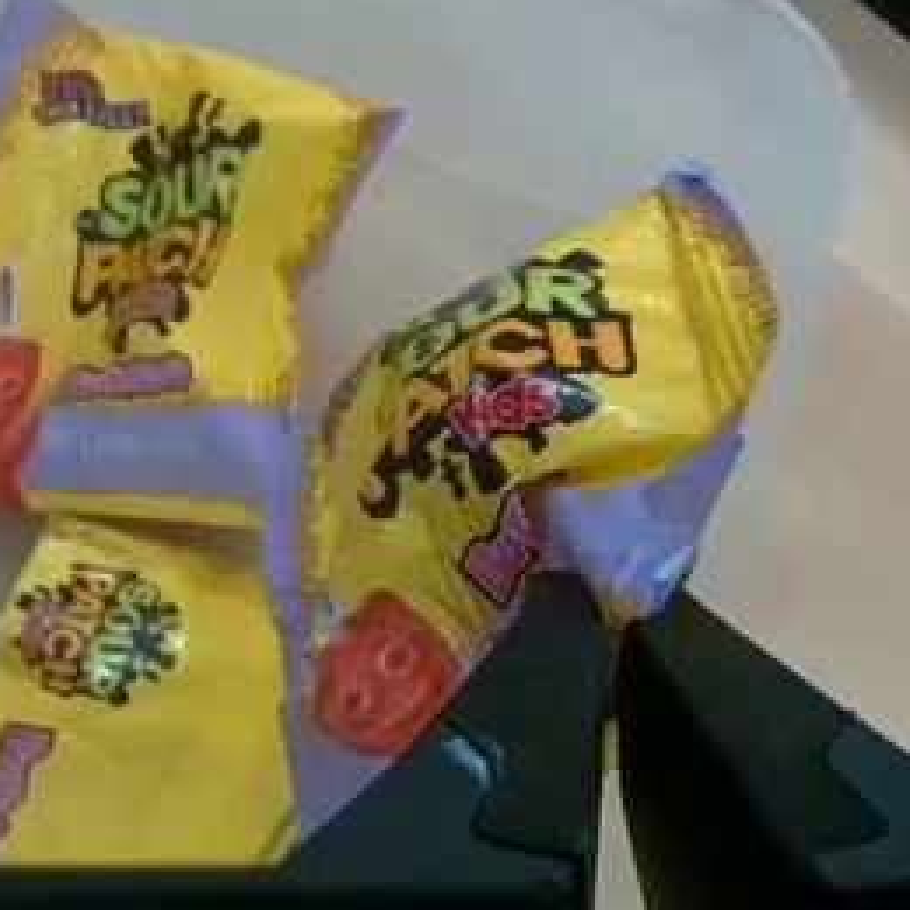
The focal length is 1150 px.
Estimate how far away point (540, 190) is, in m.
0.214
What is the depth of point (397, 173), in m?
0.208
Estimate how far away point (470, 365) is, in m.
0.118
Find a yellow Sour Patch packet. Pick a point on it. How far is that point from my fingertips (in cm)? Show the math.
Where the fingertips would meet: at (634, 636), depth ≈ 10.9 cm
Yellow Sour Patch packet: at (155, 166), depth ≈ 17.0 cm
Ahead = object depth - fingertip depth = 17.0 - 10.9 = 6.1 cm
Right of the fingertips ≈ -6.5 cm
Down from the fingertips ≈ -5.9 cm
Straight-line distance = √(ahead² + right² + down²) = √(6.1² + (-6.5)² + (-5.9)²) = 10.7 cm
